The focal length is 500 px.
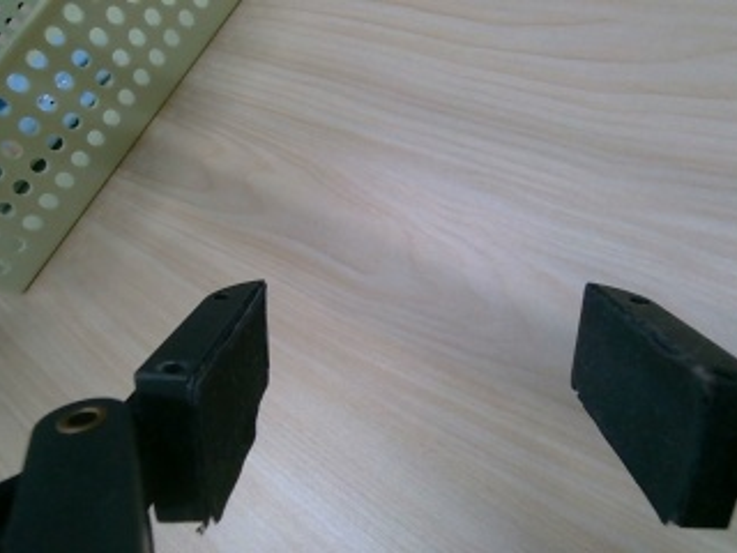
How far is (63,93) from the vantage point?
26.6 centimetres

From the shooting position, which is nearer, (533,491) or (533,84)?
(533,491)

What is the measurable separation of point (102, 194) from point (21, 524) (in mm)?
298

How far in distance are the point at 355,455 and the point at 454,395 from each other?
0.143ft

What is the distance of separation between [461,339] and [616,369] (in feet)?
0.336

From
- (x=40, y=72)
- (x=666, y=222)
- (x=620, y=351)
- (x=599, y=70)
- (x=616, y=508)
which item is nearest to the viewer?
(x=620, y=351)

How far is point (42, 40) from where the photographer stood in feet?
0.806

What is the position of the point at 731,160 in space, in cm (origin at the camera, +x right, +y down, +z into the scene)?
(12.7, -4.1, 17.2)

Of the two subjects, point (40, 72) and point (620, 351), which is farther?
point (40, 72)

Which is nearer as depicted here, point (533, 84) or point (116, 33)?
point (533, 84)

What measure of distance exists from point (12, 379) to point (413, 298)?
0.768 ft

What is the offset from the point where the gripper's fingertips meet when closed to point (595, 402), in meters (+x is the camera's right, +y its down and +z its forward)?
(0.033, 0.017, -0.020)

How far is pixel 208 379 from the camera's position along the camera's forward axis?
0.070m

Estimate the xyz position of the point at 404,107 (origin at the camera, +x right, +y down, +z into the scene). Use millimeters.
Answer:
(17, -81, 239)

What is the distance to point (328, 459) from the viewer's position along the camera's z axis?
19.1cm

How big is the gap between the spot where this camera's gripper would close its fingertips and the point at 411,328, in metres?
0.086

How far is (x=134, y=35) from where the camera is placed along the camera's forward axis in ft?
0.940

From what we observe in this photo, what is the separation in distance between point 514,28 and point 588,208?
0.100m

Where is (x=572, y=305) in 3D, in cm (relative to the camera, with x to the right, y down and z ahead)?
(7.2, 1.0, 17.6)

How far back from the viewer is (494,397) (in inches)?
6.91

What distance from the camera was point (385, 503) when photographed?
17.7 centimetres

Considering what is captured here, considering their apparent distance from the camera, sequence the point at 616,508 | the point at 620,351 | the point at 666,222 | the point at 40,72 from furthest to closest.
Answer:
1. the point at 40,72
2. the point at 666,222
3. the point at 616,508
4. the point at 620,351

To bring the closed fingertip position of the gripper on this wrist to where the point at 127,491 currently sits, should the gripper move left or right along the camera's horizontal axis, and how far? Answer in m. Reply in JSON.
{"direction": "left", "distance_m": 0.035}

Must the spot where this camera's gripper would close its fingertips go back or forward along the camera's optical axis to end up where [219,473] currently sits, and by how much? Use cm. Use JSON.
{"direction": "back", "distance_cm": 3.8}

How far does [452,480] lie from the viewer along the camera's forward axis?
0.562ft

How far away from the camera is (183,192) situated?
279 millimetres

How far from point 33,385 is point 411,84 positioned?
254mm
